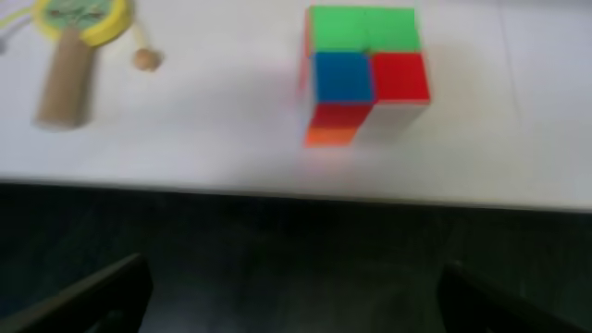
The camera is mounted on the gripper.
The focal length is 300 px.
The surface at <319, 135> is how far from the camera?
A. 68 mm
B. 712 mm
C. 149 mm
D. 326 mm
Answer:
C.
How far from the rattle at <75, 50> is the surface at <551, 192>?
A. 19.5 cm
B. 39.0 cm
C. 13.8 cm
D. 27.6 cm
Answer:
D.
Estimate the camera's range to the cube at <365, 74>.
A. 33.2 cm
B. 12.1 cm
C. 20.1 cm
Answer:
B.
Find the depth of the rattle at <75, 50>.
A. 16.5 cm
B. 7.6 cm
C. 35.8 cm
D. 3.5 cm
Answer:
A.
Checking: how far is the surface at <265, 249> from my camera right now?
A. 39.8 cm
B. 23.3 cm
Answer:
B.
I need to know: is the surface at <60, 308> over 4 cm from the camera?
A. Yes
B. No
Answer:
A.
